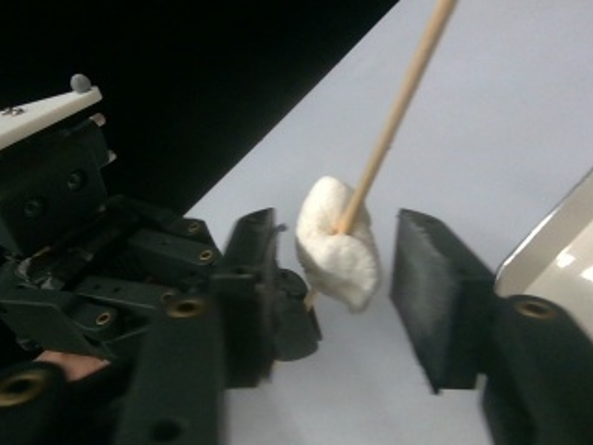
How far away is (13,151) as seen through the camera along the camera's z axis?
5.60 inches

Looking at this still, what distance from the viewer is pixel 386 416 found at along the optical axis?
199 mm

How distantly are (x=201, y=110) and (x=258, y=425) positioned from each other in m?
0.840

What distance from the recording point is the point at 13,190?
0.134 meters

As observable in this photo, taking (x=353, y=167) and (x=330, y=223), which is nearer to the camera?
(x=330, y=223)

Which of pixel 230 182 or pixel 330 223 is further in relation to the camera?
pixel 230 182

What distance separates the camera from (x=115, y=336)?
136 mm

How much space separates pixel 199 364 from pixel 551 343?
5.3cm

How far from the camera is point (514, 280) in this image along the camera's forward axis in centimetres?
18.8

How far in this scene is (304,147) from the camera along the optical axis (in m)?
0.396

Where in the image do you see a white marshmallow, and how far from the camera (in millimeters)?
(334, 247), 94 millimeters

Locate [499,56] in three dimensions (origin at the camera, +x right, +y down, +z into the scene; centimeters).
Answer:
(15.4, -12.6, 30.3)

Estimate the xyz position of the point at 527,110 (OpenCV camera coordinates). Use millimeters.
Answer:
(148, -72, 257)

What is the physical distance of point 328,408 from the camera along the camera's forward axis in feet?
0.722

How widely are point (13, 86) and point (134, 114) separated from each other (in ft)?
0.751

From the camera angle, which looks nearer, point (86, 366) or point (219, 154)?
point (86, 366)

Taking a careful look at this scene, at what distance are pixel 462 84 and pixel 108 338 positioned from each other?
0.979 ft

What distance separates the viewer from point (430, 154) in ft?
0.939
